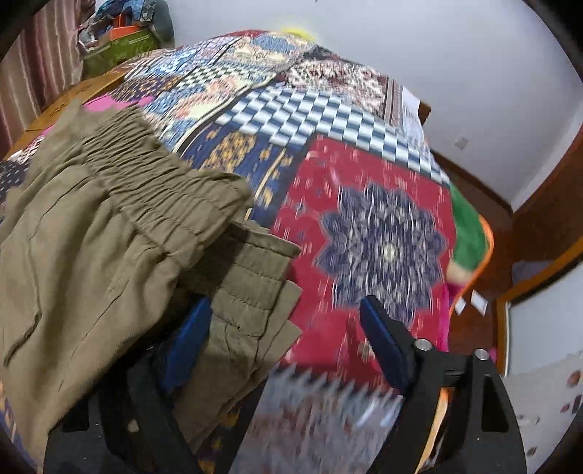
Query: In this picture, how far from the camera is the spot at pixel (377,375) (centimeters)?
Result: 12.4 cm
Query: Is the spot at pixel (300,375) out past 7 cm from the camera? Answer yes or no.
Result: yes
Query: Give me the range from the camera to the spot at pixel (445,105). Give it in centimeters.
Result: 96.5 cm
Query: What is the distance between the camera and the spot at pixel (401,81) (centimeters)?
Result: 95.7 cm
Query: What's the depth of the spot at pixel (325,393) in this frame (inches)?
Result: 4.6 in
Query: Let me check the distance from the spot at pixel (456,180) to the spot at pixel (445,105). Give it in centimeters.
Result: 53.9 cm
